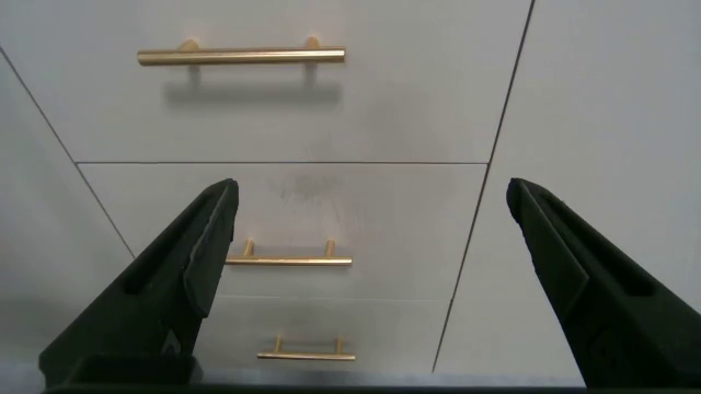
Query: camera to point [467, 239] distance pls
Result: 16.4 inches
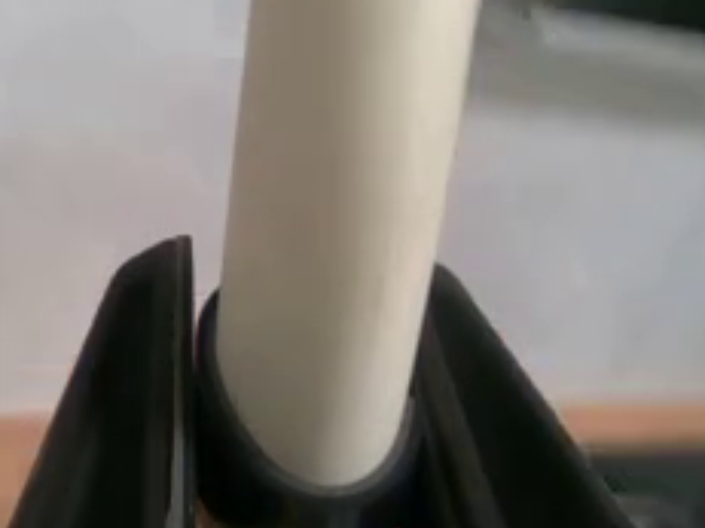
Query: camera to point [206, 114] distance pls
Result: 27.1 inches
